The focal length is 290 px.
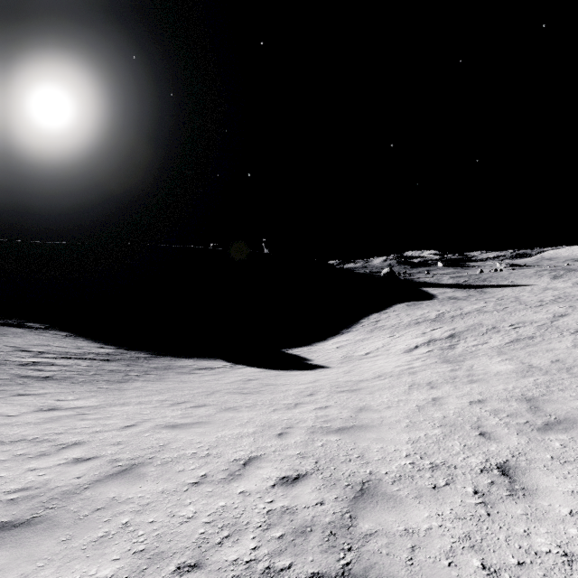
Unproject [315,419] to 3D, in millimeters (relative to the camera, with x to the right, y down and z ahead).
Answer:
(695, 3406, 7543)

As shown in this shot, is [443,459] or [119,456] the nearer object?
[443,459]

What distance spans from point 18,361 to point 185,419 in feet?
48.6

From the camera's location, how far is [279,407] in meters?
9.08

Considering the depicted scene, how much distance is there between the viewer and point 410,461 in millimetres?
4945

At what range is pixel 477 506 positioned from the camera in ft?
12.0

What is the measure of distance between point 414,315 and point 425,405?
27057 mm

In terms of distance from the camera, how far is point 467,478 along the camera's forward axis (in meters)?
4.29

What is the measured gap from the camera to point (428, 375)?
11.4 m

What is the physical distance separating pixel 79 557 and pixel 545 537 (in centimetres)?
504

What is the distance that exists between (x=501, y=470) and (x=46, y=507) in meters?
6.69

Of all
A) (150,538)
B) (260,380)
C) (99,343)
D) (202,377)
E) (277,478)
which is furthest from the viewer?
(99,343)

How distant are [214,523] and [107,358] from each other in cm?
1957

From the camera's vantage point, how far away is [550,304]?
2483cm

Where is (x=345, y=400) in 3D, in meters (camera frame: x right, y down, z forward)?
(1.83, 3.62, 9.37)

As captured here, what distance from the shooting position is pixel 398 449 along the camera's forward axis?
5.46 metres

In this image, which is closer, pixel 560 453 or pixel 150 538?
pixel 150 538

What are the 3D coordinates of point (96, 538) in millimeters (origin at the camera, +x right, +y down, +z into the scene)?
(-2322, 3007, 3480)

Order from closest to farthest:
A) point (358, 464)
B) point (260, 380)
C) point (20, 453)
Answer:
point (358, 464) < point (20, 453) < point (260, 380)

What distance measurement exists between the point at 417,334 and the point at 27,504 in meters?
23.9

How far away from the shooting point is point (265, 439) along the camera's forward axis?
6.36m

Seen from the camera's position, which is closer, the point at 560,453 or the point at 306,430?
the point at 560,453

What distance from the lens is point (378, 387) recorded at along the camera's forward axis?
10.7 meters
